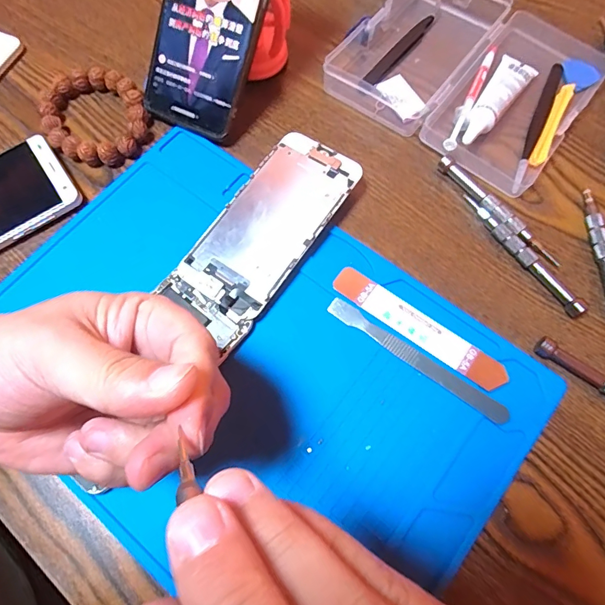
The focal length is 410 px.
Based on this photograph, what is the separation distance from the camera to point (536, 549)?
0.22m

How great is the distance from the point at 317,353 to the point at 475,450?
106mm

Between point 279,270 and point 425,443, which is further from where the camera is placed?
point 279,270

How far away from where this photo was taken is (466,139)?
0.987 ft

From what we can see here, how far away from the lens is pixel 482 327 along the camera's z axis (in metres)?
0.27

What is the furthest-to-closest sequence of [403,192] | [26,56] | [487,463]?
[26,56] → [403,192] → [487,463]

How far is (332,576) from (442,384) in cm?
17.4

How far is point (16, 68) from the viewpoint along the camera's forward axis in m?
0.34

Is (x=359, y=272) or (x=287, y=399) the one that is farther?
(x=359, y=272)

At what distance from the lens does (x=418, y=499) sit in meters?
0.23

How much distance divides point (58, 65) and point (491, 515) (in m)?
0.46

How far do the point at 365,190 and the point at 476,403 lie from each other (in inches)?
6.37

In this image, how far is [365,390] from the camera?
0.25 meters

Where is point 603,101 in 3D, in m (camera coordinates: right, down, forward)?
(0.229, -0.153, 0.332)

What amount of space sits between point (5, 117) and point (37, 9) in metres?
0.13

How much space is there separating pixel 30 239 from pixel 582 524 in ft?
1.27

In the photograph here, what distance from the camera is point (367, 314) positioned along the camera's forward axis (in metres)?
0.27

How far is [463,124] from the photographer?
308 mm

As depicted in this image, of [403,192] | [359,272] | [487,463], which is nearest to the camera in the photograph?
[487,463]

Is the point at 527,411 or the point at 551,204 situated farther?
the point at 551,204

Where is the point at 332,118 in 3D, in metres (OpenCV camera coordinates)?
(0.023, -0.143, 0.329)

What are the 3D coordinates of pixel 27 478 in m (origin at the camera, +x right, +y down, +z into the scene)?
(-0.161, 0.104, 0.231)

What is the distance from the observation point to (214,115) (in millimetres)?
306
